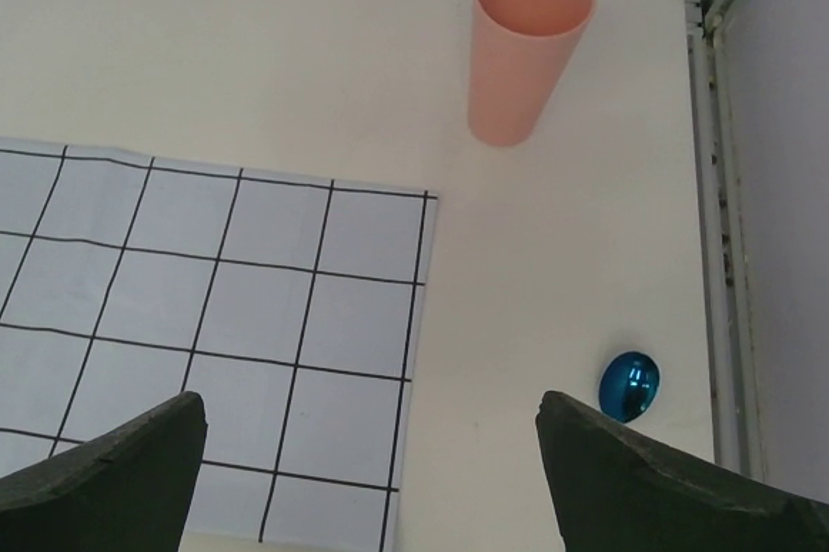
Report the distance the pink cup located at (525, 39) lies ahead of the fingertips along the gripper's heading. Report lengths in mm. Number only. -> 324
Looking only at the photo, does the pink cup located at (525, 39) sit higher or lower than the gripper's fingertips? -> higher
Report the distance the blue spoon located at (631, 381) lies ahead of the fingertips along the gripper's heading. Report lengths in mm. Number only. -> 145
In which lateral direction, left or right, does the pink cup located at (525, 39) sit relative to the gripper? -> right
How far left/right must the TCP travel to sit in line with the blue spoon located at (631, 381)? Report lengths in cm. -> right by 18.6
